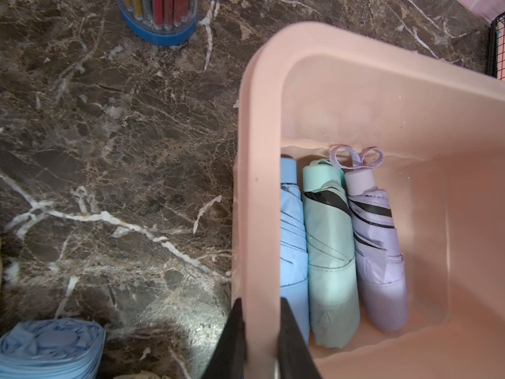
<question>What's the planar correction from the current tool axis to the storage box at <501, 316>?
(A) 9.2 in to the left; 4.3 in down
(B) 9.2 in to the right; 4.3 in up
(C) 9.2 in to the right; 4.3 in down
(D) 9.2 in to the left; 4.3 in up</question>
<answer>(C)</answer>
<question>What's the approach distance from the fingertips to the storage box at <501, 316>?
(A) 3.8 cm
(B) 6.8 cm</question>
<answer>(B)</answer>
